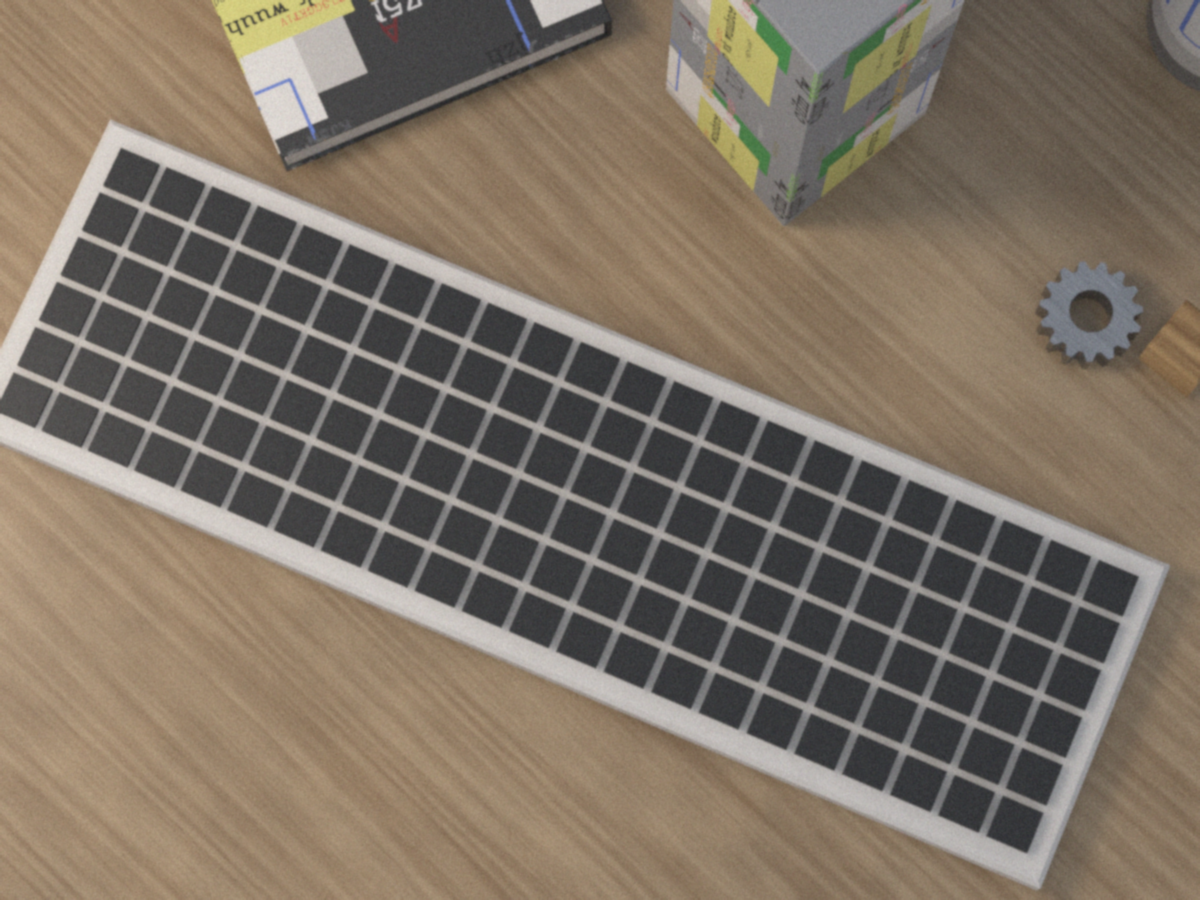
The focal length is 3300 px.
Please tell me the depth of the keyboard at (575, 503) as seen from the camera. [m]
1.22 m
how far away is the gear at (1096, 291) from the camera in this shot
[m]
1.25 m
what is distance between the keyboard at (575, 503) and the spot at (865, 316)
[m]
0.13 m
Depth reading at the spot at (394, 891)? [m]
1.21 m
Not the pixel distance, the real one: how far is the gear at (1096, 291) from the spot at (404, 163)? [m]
0.27 m
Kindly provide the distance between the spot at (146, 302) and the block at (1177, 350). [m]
0.39 m
